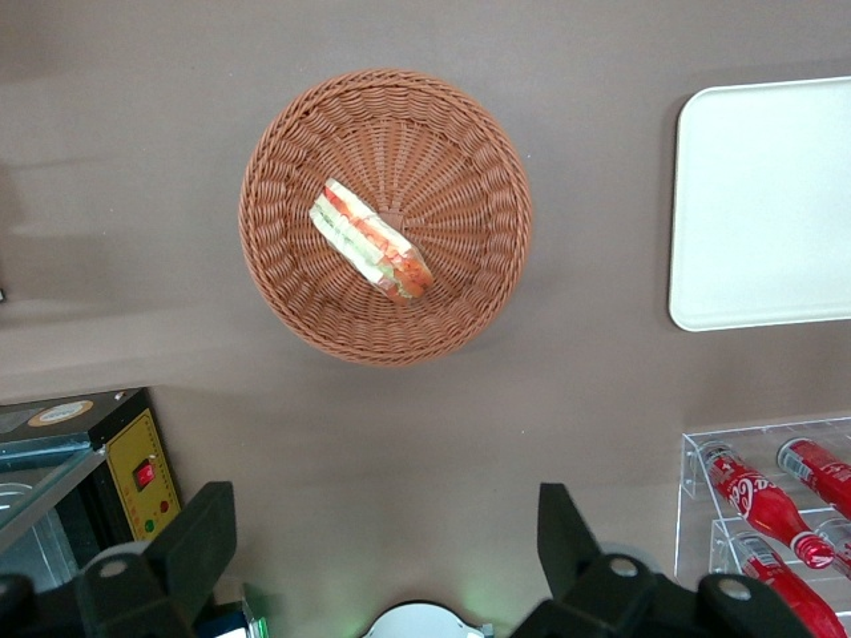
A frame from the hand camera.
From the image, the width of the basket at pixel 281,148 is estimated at eleven inches.
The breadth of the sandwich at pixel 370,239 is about two inches.
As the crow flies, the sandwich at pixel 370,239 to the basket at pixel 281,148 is six inches.
